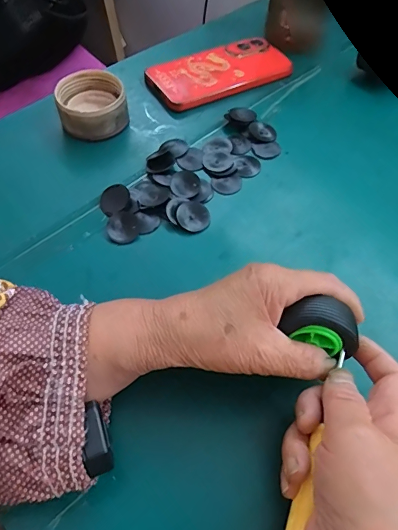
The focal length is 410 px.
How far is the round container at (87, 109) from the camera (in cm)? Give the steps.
Edges: (55, 103), (127, 103)
True span parallel to the image plane ≈ 7.2 cm
Apparent span = 127 - 55 = 72 px
Distance from the camera = focal length × true span / apparent span = 410 × 7.2 / 72 = 41.0 cm
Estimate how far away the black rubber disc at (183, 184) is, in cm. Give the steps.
Edges: (169, 184), (200, 184)
True span parallel to the image plane ≈ 2.7 cm
Apparent span = 200 - 169 = 31 px
Distance from the camera = focal length × true span / apparent span = 410 × 2.7 / 31 = 35.7 cm
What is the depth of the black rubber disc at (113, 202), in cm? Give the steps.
Edges: (114, 184), (114, 214)
True span parallel to the image plane ≈ 2.6 cm
Apparent span = 214 - 184 = 30 px
Distance from the camera = focal length × true span / apparent span = 410 × 2.6 / 30 = 35.5 cm
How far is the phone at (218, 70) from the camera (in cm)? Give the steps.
Edges: (154, 93), (283, 53)
True span parallel to the image plane ≈ 15.3 cm
Apparent span = √((283 - 154)² + (93 - 53)²) = 135 px
Distance from the camera = focal length × true span / apparent span = 410 × 15.3 / 135 = 46.5 cm
